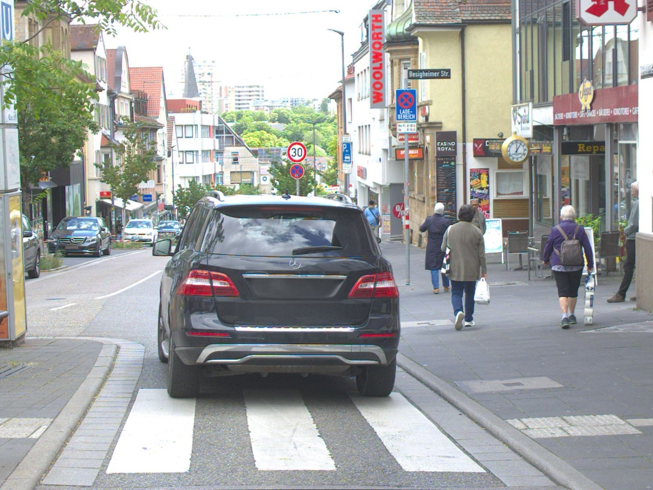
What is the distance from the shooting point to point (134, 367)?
47.6 ft

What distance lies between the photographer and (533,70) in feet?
140

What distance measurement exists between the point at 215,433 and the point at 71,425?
1.05 meters

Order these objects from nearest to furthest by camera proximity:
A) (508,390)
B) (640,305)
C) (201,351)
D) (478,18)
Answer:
(201,351), (508,390), (640,305), (478,18)

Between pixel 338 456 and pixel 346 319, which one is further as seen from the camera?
pixel 346 319

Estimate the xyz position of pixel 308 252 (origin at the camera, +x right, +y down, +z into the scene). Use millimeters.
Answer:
(-144, 59, 11049)

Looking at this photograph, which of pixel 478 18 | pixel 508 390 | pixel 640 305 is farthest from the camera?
pixel 478 18

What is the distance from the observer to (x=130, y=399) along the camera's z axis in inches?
471

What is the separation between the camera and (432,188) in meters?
49.7

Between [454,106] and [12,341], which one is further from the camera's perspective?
[454,106]

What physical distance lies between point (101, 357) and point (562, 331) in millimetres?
5817

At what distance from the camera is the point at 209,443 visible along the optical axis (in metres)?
9.61

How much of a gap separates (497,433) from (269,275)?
2144 mm

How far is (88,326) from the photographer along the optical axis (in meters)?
19.7

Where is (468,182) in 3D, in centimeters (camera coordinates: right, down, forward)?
(462, -201, 4555)

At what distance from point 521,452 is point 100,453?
9.24ft

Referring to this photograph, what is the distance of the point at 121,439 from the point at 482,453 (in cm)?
254

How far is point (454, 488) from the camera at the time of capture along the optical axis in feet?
27.2

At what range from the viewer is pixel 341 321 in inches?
431

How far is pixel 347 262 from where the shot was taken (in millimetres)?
11011

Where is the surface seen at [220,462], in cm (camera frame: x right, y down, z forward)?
(-68, 139, 903)

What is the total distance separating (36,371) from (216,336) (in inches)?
139

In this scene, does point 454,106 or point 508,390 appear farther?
point 454,106
